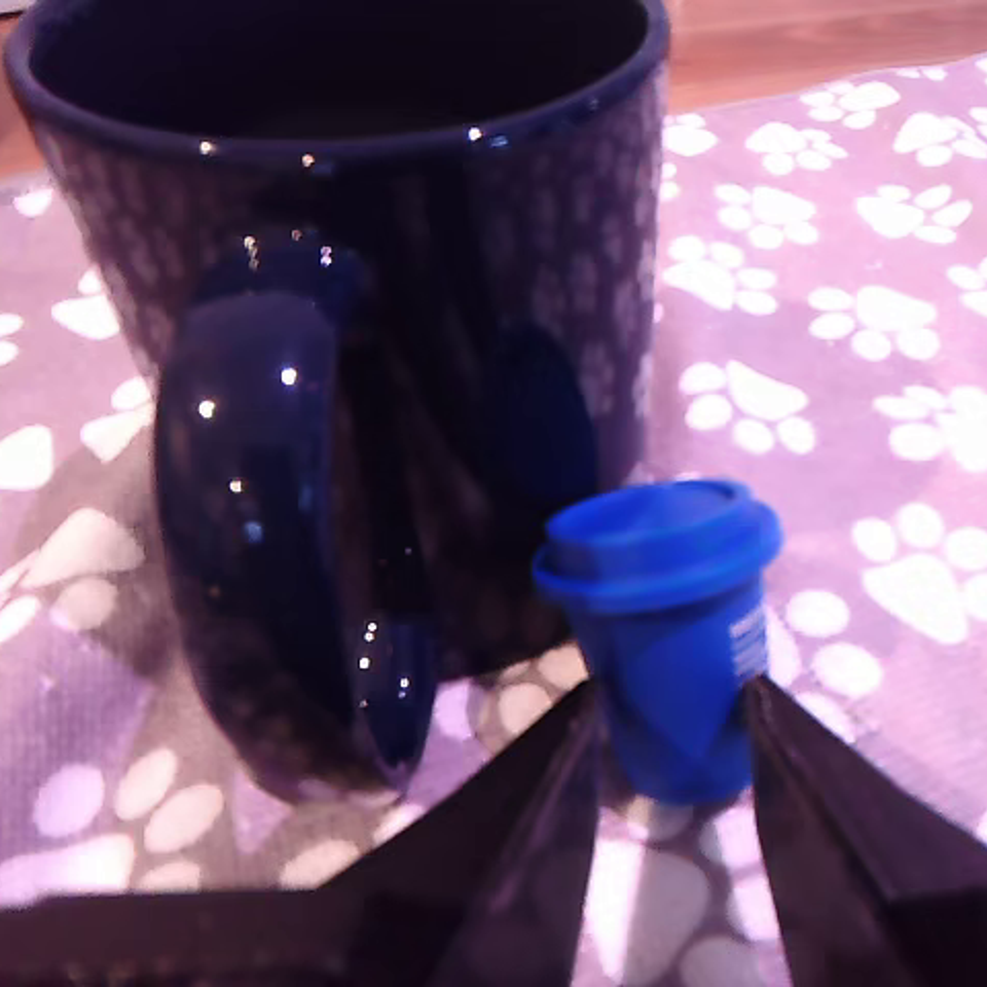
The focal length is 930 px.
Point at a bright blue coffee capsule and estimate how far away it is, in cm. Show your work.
Pixel: (669, 626)
Edge pixels: (572, 626), (766, 651)
Apparent size = √((766 - 572)² + (651 - 626)²) = 196 px
True size ≈ 2.8 cm
Distance = focal length · true size / apparent size = 930 · 2.8 / 196 = 13.3 cm
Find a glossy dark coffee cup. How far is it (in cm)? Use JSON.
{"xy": [379, 309], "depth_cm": 10.9}
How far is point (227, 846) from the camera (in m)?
0.142
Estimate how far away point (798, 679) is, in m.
0.164
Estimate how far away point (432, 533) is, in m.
0.137
